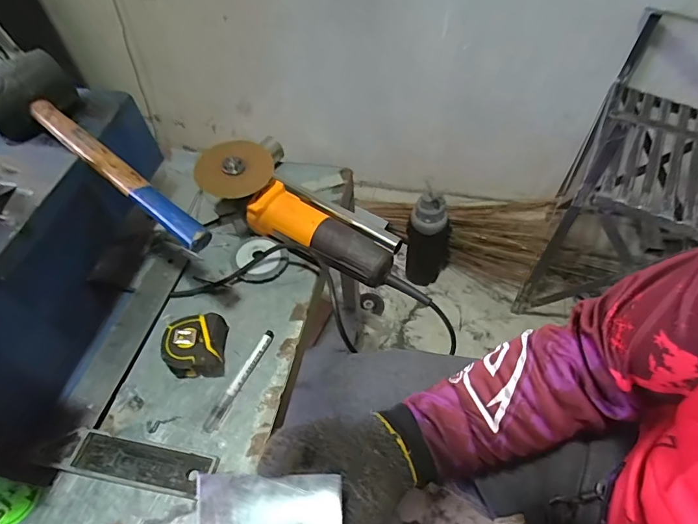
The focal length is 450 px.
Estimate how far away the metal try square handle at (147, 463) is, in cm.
46.6
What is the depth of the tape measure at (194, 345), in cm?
53.3
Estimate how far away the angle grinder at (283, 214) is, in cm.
60.0
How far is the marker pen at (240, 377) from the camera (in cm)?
52.5
